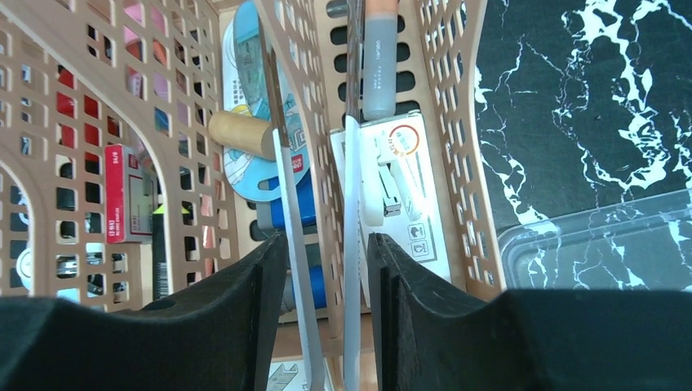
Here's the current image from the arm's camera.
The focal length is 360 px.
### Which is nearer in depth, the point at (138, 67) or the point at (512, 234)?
Of the point at (512, 234) and the point at (138, 67), the one nearer the lens is the point at (138, 67).

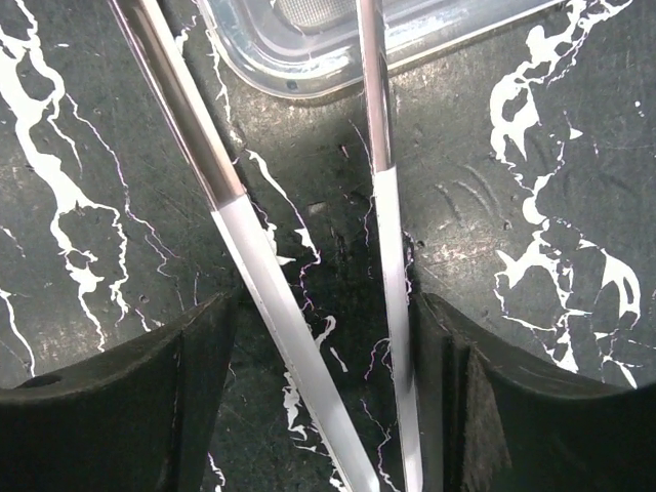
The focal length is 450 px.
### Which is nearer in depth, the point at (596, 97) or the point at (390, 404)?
Of the point at (390, 404) and the point at (596, 97), the one nearer the lens is the point at (596, 97).

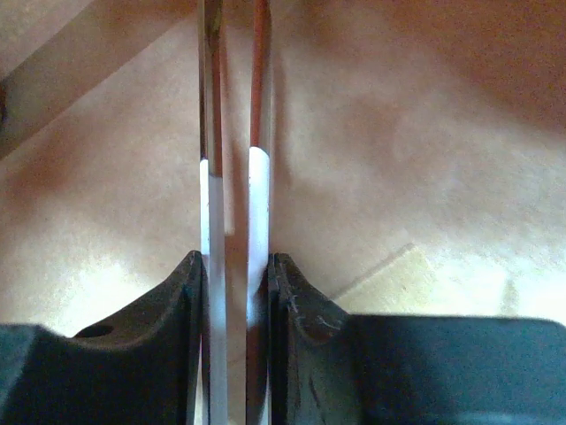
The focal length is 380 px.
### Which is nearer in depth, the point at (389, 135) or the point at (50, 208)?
Of the point at (50, 208) and the point at (389, 135), the one nearer the lens is the point at (389, 135).

